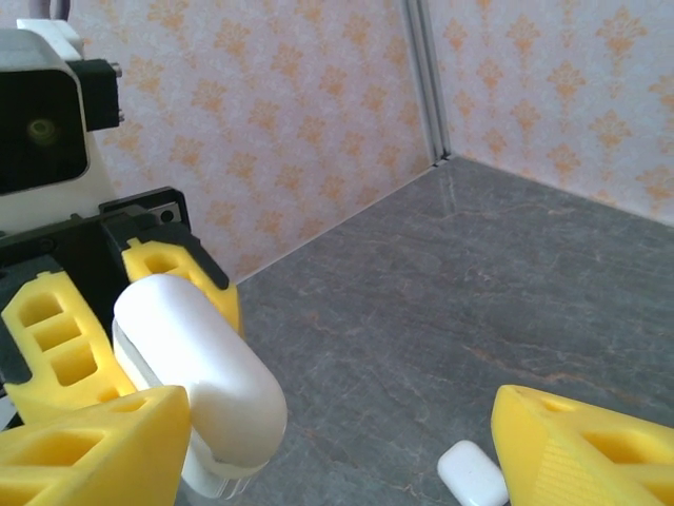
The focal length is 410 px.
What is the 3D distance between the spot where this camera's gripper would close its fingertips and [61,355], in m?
0.08

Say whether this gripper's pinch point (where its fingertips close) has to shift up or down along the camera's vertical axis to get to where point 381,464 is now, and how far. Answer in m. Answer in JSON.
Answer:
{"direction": "down", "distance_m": 0.174}

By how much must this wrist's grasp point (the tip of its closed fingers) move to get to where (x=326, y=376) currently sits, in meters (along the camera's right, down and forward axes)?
(-0.018, 0.120, 0.410)

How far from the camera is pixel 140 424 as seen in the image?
7.2 centimetres

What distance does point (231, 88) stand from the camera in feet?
2.18

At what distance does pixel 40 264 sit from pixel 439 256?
0.54 meters

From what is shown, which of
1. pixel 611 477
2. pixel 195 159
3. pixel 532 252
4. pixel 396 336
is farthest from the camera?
pixel 195 159

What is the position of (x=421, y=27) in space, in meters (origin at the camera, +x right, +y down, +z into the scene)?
(0.148, -0.408, 0.753)

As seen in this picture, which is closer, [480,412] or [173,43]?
[480,412]

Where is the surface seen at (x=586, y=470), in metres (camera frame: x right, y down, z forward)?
(0.036, 0.033, 0.060)

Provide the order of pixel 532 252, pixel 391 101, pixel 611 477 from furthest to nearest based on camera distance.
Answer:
pixel 391 101 → pixel 532 252 → pixel 611 477

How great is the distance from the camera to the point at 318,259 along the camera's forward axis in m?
0.70

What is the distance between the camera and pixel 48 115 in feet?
0.41

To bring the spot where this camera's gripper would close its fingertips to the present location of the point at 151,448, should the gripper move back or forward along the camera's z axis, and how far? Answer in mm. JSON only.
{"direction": "back", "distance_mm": 18}

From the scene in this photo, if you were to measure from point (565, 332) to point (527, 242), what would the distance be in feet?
0.54

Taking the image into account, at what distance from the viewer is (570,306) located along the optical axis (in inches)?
18.71

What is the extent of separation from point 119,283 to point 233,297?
0.06 m

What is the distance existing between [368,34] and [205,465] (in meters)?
0.78

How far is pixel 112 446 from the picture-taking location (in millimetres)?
65

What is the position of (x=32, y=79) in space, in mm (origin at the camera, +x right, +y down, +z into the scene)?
(-89, -49, 117)

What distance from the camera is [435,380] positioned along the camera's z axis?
45.4 cm

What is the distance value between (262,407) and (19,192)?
0.405 ft

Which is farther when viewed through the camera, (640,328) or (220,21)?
(220,21)

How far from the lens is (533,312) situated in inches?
19.05

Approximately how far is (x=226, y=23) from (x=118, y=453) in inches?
27.07

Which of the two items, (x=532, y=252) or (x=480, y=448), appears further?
(x=532, y=252)

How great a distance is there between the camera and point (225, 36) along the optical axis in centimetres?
62.9
